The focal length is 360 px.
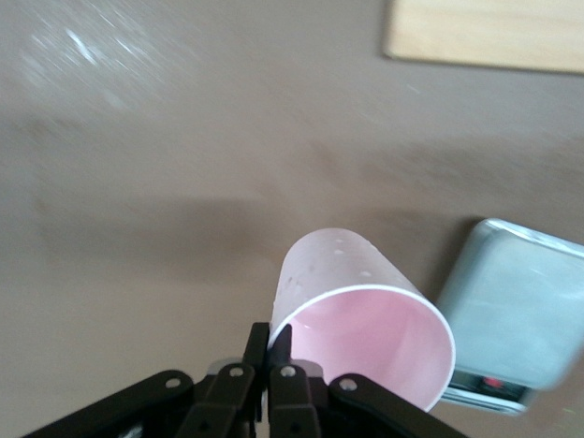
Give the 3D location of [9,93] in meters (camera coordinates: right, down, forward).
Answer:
(-0.230, -0.103, 0.295)

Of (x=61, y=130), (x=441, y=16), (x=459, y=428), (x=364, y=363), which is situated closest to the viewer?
(x=364, y=363)

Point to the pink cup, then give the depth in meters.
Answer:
[366,310], 0.215 meters

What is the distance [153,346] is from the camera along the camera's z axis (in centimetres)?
37.6

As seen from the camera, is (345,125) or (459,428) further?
(459,428)

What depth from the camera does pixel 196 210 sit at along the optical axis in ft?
1.092

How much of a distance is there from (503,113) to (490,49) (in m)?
0.057

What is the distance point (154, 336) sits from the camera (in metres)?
0.372

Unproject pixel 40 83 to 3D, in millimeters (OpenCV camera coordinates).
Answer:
(-204, -110, 294)

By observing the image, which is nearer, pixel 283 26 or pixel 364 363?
pixel 364 363

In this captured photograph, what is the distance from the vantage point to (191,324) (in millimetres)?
370

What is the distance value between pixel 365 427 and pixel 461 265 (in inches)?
10.79

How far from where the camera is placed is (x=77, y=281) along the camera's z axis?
34.9cm

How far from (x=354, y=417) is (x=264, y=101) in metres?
0.259

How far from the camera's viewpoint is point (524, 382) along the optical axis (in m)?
0.357

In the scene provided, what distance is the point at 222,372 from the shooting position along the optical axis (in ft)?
0.385

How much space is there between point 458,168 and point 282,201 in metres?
0.165

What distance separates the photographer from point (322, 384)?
4.68 inches
